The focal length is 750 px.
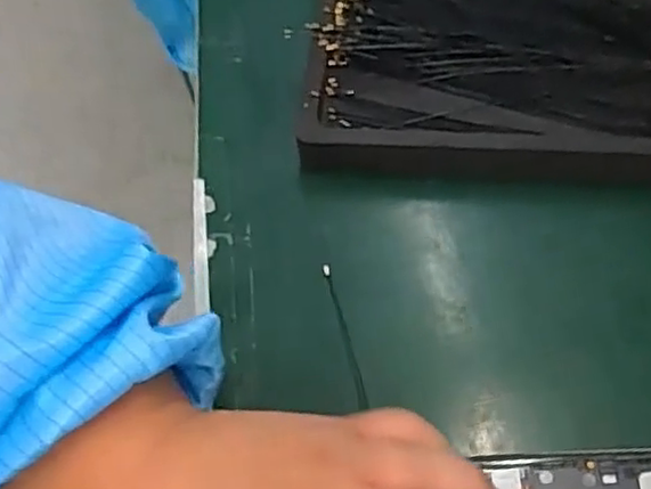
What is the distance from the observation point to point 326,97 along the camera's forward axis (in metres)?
0.392

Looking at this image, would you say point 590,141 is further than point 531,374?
Yes

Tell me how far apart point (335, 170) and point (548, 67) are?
122mm

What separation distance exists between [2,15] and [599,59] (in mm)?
1688

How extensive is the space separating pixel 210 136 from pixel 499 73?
0.153 metres

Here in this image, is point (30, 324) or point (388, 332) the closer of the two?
point (30, 324)

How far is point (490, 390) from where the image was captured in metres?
0.305

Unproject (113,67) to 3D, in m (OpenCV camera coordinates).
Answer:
(-0.463, -0.391, 1.804)

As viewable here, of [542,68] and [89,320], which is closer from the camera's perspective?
[89,320]

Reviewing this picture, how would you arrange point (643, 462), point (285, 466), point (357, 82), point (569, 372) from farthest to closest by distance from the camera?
point (357, 82) → point (569, 372) → point (643, 462) → point (285, 466)

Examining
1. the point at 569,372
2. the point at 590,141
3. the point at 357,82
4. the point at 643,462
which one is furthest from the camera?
the point at 357,82

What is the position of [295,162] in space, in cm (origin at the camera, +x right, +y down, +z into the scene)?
(-1.3, -3.9, 37.5)

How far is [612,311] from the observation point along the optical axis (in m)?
0.312

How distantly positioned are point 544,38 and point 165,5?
777 millimetres

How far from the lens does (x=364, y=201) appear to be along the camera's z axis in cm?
37.1

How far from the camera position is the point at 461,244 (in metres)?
0.345

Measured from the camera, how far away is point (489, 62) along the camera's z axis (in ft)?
1.279

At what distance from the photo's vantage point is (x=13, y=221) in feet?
0.832

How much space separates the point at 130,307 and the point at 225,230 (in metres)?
0.133

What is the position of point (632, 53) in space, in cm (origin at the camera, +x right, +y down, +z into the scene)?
(15.9, -10.0, 37.6)

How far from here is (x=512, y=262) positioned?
0.334 m

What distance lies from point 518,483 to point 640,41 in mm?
249

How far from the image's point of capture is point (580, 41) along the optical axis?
38.5 centimetres
